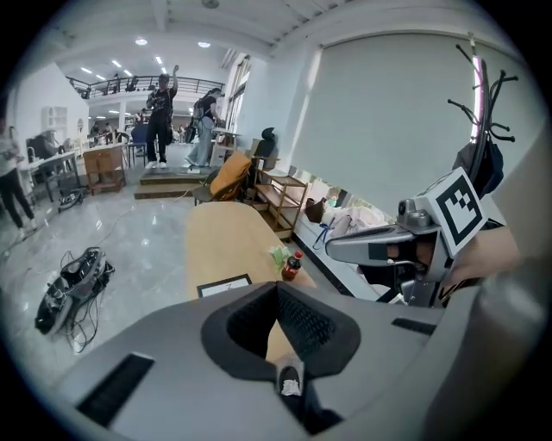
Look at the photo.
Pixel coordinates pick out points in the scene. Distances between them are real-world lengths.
the point at <183, 181> distance from the point at <240, 158> = 1.5m
the point at <388, 252> distance from the point at <397, 200> = 1.1m
the point at <280, 98> distance from the point at <254, 136> = 0.9m
more distant of the point at <183, 181> / the point at <397, 200> = the point at <183, 181>
